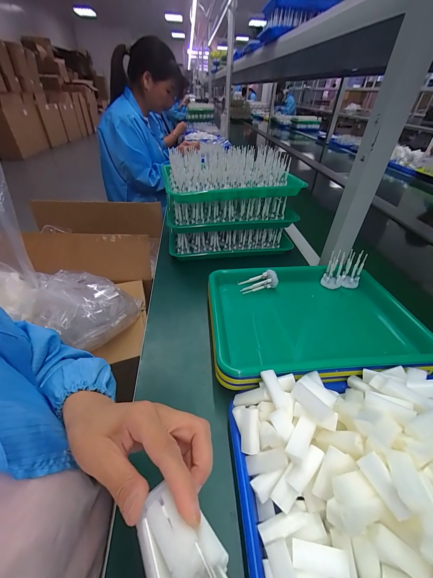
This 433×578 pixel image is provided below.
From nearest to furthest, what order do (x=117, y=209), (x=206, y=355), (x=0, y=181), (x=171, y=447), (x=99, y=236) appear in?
(x=171, y=447)
(x=206, y=355)
(x=0, y=181)
(x=99, y=236)
(x=117, y=209)

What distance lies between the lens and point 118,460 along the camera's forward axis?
18.4 centimetres

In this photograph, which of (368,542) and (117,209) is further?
(117,209)

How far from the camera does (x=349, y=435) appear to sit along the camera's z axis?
0.826 ft

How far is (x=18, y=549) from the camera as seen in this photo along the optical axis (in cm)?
16.9

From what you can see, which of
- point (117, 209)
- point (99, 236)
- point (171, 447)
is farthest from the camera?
point (117, 209)

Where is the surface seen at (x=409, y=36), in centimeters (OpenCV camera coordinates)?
(27.0, -35.2, 33.9)

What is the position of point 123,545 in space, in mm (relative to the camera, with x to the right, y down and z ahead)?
(-94, 260, 246)

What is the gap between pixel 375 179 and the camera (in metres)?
0.452

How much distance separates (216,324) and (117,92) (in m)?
1.258

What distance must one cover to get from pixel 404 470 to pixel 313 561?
0.363 feet

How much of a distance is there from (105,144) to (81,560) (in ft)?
4.164

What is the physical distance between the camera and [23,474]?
188 millimetres

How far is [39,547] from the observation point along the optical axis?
0.181m

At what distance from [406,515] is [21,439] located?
1.039ft

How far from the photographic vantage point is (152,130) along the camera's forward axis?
1191 mm

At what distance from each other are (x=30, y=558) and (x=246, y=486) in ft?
0.614

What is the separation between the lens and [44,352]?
33.5 centimetres

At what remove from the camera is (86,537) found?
23.9 centimetres

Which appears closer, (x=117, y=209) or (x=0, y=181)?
(x=0, y=181)

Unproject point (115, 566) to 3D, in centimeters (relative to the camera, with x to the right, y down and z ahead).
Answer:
(-9.8, 27.1, 23.7)

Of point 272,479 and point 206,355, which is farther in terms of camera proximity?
point 206,355

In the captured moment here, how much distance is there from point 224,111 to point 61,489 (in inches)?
99.70
